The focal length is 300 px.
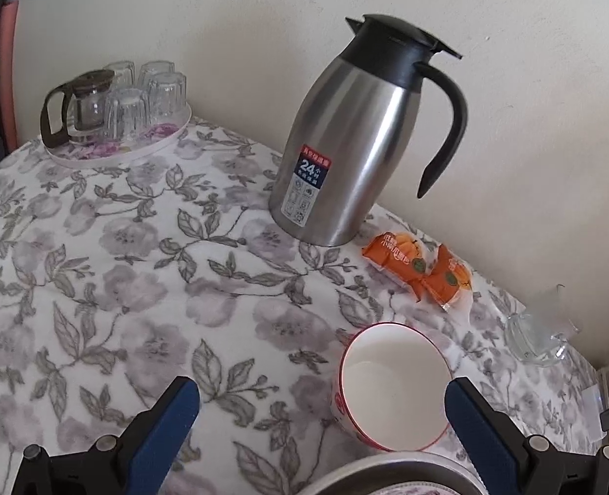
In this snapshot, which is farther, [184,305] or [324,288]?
[324,288]

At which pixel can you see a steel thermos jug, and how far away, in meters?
[361,143], 0.283 meters

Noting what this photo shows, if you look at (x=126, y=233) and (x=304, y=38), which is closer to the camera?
(x=126, y=233)

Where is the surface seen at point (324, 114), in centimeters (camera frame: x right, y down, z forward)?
(1.8, -13.3, 27.9)

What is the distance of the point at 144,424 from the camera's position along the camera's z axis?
0.07m

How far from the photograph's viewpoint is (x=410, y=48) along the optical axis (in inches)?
8.64

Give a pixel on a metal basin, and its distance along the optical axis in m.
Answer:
[371, 484], 0.157 m

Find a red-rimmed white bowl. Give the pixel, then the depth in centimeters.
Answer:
(394, 388), 26.8 centimeters

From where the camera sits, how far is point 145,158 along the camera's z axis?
396 millimetres

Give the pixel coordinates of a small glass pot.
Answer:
[88, 108]

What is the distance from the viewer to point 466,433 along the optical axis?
78 millimetres

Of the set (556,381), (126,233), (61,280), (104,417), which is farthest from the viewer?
(556,381)

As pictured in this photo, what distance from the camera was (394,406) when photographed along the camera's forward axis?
0.26m

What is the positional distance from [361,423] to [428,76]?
1.092ft

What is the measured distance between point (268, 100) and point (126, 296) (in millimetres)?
380

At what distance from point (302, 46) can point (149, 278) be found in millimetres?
391

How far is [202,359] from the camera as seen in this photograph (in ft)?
0.79

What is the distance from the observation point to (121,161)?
14.79 inches

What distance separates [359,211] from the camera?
354 mm

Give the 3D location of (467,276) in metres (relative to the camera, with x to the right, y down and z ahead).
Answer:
(0.221, 0.033, 0.366)

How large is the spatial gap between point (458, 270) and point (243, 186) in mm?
314
